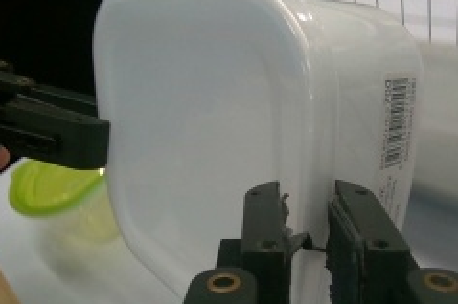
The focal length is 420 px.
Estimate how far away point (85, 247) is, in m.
0.35
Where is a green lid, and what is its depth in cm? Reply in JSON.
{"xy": [50, 188], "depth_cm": 32.3}
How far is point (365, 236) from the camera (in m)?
0.08
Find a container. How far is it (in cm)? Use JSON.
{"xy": [257, 81], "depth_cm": 12.6}
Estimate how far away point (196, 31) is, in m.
0.15
